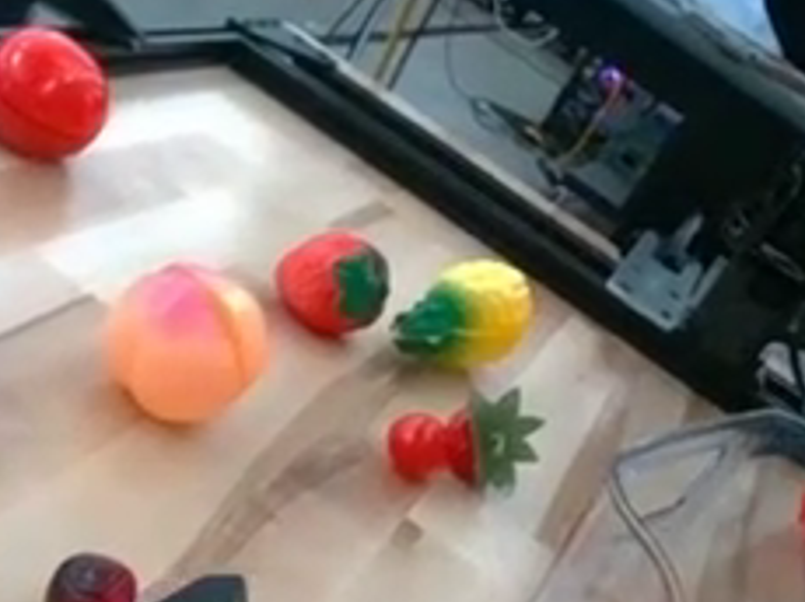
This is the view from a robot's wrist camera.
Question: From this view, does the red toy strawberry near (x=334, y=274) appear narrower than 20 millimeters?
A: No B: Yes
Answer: A: No

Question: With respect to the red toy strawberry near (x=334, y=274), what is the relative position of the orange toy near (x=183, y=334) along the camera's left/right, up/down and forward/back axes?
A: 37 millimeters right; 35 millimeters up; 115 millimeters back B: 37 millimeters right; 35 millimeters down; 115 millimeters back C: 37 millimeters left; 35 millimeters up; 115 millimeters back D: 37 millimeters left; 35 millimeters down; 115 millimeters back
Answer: D: 37 millimeters left; 35 millimeters down; 115 millimeters back

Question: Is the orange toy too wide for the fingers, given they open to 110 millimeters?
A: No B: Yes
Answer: A: No

